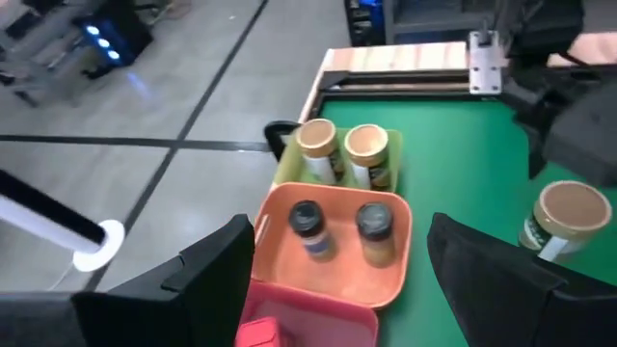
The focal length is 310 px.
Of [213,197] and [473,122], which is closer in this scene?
[473,122]

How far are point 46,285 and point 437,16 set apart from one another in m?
2.673

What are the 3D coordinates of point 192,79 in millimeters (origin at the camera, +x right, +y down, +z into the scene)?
(-975, -794, 2544)

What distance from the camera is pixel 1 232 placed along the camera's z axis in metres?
2.041

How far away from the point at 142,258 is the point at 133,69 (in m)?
2.071

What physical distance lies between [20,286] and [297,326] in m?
2.110

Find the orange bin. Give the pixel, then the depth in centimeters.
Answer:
(332,245), 43.7 centimeters

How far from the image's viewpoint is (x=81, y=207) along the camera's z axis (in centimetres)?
195.8

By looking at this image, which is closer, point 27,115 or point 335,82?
point 335,82

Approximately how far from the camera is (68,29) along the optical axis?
266.8 cm

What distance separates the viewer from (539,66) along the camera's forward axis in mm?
494

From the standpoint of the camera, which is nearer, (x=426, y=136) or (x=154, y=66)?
(x=426, y=136)

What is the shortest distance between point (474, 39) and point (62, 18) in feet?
10.777

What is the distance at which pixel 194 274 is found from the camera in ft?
0.212

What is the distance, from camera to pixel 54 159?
92.32 inches

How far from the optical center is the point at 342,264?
0.450m

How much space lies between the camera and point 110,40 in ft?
9.153

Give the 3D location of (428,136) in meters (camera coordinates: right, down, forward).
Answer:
(0.205, -0.070, 0.546)

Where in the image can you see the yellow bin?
(314, 177)
